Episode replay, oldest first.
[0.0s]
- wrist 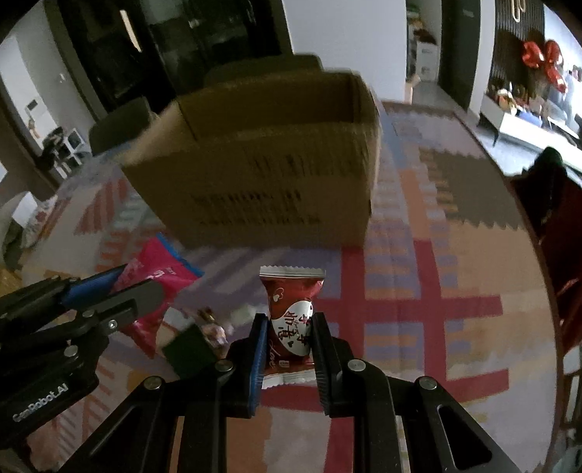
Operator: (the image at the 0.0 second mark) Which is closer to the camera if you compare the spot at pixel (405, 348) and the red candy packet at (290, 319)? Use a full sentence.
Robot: Comparing how far the spot at pixel (405, 348) and the red candy packet at (290, 319) are from the camera, the nearer is the red candy packet at (290, 319).
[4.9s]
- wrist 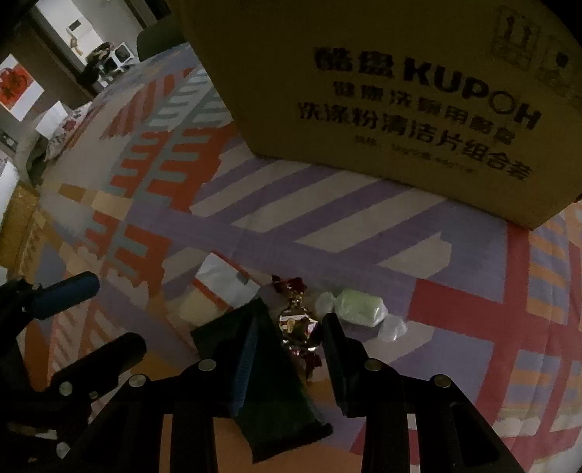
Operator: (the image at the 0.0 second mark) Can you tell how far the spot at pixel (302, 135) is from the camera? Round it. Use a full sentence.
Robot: Judging by eye, the spot at pixel (302, 135) is 15 centimetres from the camera.
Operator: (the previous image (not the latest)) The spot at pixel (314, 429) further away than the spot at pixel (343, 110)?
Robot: No.
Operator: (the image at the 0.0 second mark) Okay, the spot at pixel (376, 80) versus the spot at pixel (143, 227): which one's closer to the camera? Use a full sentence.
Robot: From the camera's viewpoint, the closer of the spot at pixel (376, 80) and the spot at pixel (143, 227) is the spot at pixel (143, 227).
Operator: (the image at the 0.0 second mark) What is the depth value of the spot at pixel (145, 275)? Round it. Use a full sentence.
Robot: The spot at pixel (145, 275) has a depth from the camera of 12 centimetres.
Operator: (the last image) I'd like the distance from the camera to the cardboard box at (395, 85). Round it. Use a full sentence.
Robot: The image puts the cardboard box at (395, 85) at a depth of 8 centimetres.
